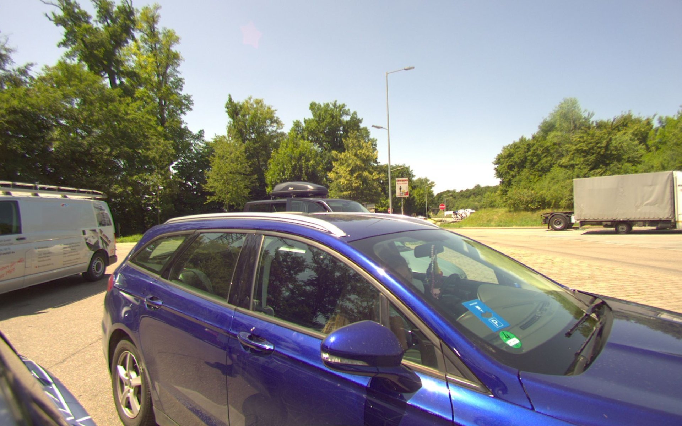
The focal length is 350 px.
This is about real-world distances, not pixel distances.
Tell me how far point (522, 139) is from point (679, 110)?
51.2ft

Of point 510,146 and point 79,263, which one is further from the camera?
point 510,146

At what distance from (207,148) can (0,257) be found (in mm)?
38393

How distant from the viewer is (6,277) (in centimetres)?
591

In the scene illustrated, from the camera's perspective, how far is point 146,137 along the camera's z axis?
31.1 meters

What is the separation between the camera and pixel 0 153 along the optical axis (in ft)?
67.7

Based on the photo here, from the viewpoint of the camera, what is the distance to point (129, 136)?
2747 cm

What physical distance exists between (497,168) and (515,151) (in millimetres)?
3195

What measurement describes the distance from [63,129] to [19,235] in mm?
22960

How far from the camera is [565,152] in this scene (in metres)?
45.0

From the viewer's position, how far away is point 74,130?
2531cm

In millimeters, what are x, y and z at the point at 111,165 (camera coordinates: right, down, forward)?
(-16943, -3367, 26778)

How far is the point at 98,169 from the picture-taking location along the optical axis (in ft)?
97.6

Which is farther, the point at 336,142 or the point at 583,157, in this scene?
the point at 336,142

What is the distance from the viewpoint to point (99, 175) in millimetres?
27468

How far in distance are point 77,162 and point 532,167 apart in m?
47.6

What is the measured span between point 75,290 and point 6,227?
84.8 inches

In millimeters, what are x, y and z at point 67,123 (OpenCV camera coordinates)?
(-21308, -6801, 28157)

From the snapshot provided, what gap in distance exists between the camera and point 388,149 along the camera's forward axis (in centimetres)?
2711

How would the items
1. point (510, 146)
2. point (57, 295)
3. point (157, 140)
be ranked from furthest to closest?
point (510, 146), point (157, 140), point (57, 295)

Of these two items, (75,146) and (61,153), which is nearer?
(75,146)

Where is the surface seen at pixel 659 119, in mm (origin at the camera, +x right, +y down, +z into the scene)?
(33759, -9326, 36942)

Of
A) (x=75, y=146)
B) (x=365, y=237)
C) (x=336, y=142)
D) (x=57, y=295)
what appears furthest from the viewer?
(x=336, y=142)
